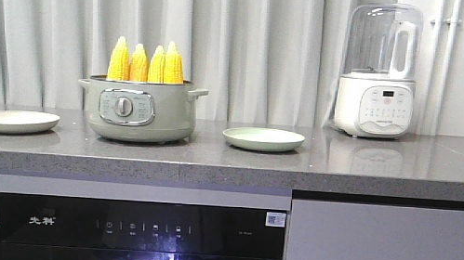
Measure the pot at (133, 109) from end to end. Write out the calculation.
True span ≈ 24.5 cm
Edges: (85, 106), (194, 113)
Span in pixels = √((194 − 85)² + (113 − 106)²) = 109 px
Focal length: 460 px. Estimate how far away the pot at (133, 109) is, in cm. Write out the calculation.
Distance from the camera = focal length × true span ÷ span in pixels = 460 × 24.5 ÷ 109 = 103.4 cm
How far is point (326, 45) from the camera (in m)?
1.430
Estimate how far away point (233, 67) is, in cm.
146.6
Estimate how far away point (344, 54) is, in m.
1.418
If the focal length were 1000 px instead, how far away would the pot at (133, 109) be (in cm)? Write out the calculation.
Distance from the camera = focal length × true span ÷ span in pixels = 1000 × 24.5 ÷ 109 = 224.8 cm
